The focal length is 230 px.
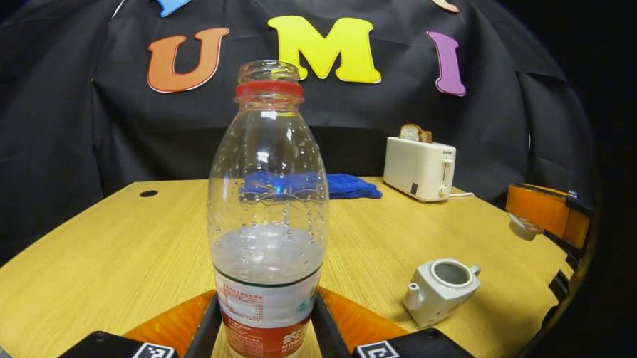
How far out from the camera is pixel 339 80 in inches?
25.05

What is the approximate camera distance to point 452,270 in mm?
186

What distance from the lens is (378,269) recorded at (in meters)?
0.269

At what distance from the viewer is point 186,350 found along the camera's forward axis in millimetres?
53

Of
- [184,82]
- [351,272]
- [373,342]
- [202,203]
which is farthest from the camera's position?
[184,82]

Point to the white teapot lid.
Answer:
[524,226]

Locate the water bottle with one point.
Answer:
(268,225)

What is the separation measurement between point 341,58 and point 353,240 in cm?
60.4

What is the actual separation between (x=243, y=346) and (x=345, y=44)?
0.805 metres

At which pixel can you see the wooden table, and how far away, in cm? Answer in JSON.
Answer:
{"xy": [114, 260], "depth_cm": 20.0}

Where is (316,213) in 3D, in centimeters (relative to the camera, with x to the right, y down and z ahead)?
(0.0, 1.5, 9.0)

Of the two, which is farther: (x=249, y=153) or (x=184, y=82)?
(x=184, y=82)

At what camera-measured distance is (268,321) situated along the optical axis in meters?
0.085

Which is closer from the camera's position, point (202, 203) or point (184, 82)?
point (202, 203)

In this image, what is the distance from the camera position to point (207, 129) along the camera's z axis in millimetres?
617

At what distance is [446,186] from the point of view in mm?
511

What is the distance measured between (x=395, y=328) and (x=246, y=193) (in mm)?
96

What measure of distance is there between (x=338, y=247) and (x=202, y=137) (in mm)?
551

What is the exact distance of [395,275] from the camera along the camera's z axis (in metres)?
0.255

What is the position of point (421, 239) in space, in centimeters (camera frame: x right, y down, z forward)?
(18.2, 11.0, 35.2)
